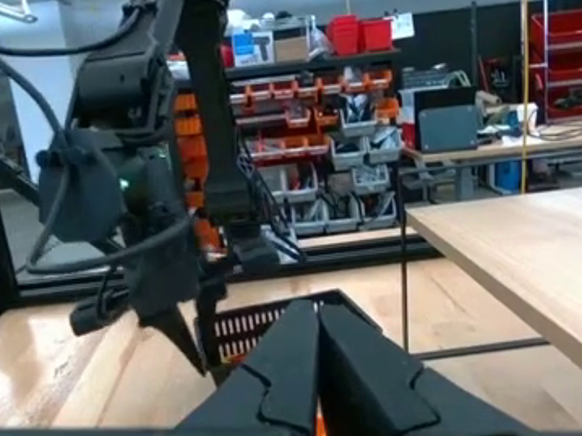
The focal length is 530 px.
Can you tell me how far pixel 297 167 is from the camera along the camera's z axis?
2.399 meters

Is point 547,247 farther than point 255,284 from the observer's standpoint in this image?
No

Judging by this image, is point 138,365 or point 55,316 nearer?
point 138,365

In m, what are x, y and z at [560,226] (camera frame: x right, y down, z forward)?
(0.193, 0.006, 0.388)

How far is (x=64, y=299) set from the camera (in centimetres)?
76.9

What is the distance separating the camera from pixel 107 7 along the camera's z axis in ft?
13.061

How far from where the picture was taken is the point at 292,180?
7.933ft

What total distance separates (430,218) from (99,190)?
26.1 centimetres

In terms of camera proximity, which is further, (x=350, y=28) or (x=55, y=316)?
(x=350, y=28)

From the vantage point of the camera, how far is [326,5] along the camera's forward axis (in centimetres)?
393.9

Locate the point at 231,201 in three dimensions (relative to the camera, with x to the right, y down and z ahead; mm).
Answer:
(-82, -22, 709)

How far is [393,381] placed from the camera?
6.9 cm

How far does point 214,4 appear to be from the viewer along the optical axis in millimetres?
597

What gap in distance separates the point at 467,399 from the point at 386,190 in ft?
7.765

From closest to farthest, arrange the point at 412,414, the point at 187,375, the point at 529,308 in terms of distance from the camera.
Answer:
1. the point at 412,414
2. the point at 529,308
3. the point at 187,375

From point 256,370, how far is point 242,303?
63.4 cm

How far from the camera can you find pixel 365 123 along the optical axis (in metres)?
2.286

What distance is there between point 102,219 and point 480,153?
2.053 metres

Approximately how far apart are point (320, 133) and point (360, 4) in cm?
204.4

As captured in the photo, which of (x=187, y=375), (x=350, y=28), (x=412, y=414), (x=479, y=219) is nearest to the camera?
(x=412, y=414)

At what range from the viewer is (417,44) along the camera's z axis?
3778 millimetres

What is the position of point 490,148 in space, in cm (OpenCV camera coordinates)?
(81.6, -28.5, 221.6)

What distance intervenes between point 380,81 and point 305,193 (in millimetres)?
568
